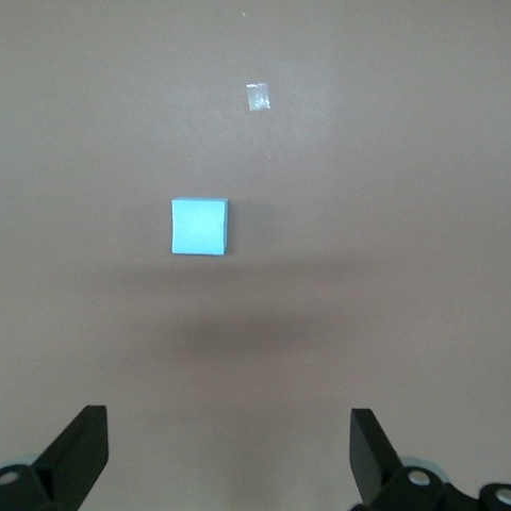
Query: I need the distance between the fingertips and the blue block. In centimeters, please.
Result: 32.7 centimeters
